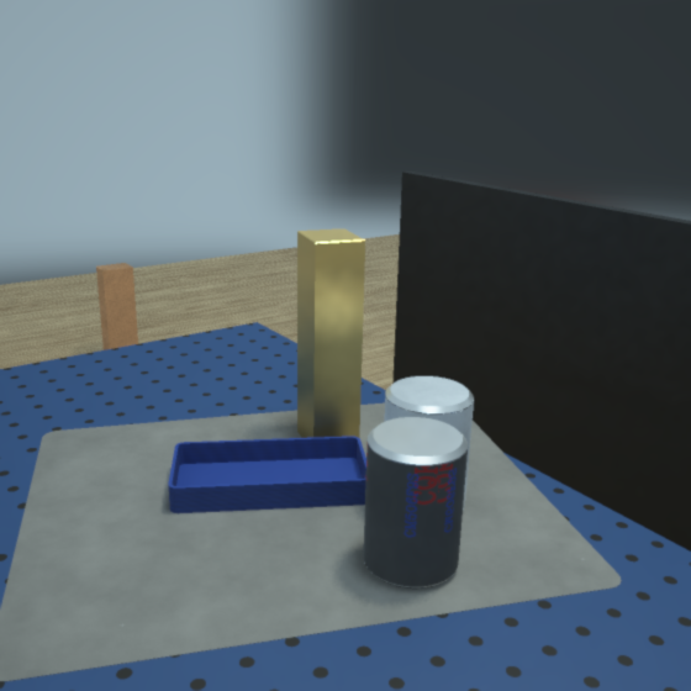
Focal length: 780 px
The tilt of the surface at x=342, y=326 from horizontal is 90 deg.
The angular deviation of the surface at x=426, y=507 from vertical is 0 deg.
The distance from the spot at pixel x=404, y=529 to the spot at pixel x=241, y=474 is 22.2 cm.
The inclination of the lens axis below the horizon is 20 deg.
